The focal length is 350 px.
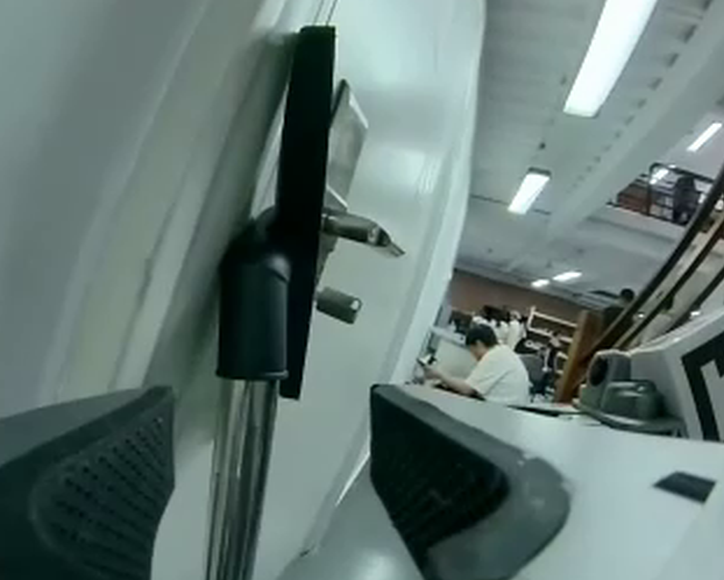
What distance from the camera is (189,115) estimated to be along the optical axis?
12.5 centimetres

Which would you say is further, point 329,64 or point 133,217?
point 329,64

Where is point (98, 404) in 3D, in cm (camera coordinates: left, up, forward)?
(5.8, -3.0, 6.7)

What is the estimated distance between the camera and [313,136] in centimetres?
17.5

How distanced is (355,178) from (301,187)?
0.214 m

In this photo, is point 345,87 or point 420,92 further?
point 420,92

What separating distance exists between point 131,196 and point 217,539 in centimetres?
20.0

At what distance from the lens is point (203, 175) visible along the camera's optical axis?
0.446ft

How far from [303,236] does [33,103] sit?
0.154 metres

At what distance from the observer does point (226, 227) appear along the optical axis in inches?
7.08

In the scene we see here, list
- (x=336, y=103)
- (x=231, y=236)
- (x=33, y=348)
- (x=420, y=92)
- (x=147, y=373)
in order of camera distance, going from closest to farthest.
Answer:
(x=33, y=348) < (x=147, y=373) < (x=231, y=236) < (x=336, y=103) < (x=420, y=92)

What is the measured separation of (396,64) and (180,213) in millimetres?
407

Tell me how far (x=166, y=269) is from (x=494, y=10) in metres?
2.130

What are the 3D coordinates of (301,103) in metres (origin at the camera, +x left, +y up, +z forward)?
(0.029, 0.098, 0.167)

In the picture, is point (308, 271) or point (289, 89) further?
point (308, 271)

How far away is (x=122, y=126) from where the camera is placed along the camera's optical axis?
0.374 ft

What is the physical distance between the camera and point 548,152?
2.611m

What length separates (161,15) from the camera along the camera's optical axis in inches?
4.20

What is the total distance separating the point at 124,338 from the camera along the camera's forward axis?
0.426 feet

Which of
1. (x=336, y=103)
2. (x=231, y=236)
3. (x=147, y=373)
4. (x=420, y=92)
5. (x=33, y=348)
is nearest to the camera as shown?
(x=33, y=348)

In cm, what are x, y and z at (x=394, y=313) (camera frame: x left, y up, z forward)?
(-8.9, -6.3, 98.9)

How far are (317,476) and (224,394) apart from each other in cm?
76.8

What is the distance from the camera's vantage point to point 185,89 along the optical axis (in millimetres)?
124
